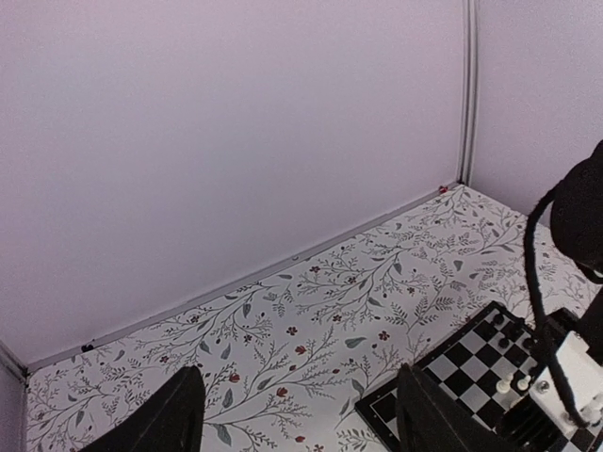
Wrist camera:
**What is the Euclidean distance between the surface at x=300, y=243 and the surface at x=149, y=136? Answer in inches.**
Straight line: 14.2 in.

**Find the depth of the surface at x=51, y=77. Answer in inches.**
Close to 12.3 in.

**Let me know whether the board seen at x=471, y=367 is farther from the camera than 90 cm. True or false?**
False

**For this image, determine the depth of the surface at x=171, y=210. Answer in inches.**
It's 19.2 in away.

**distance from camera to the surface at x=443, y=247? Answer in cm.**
Around 59.6 cm.

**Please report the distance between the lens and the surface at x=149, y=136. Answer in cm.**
42.2 cm or so.

